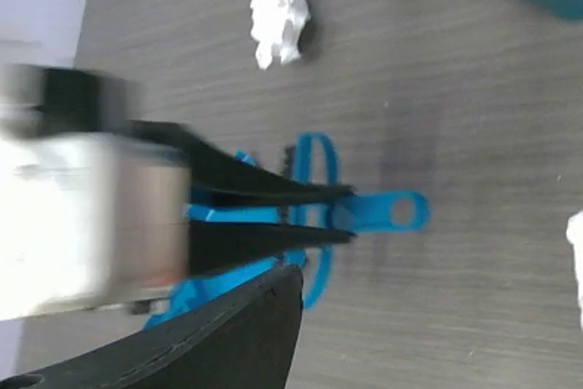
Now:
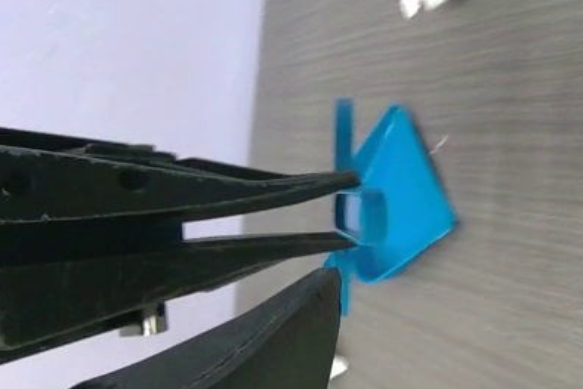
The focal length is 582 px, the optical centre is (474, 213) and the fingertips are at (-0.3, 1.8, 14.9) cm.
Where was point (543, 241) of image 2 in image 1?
[395, 268]
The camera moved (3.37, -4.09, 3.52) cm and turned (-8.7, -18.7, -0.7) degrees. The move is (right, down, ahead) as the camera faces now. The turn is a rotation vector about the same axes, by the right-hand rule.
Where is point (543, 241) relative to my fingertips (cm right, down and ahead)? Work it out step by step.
In image 1: (395, 268)
Lens distortion: small
Without the rotation = (395, 268) rotated by (8.7, 18.7, 0.7) degrees = (587, 179)
Disparity in y = 179 − 241 = -62 px
Pixels from centre = 179 − 213 = -34 px
Depth = (focal length × move down − pixels from centre × move ahead) ÷ disparity = (582 × (-4.09) − (-34) × 3.52) ÷ (-62) = (-2380.38 − (-119.68)) ÷ (-62) = -2260.7 ÷ (-62) = 36.5 cm
Right of the camera = (x − centre x) × depth ÷ focal length = (543 − 474) × 36.5 ÷ 582 = 4.3 cm
Down from the camera = (y − centre y) × depth ÷ focal length = (241 − 213) × 36.5 ÷ 582 = 1.8 cm
From the fingertips = (right, down, depth) − fingertips = (4.3, 1.8, 36.5) − (-0.3, 1.8, 14.9) = (4.6, 0.0, 21.6) cm
Between the fingers? no
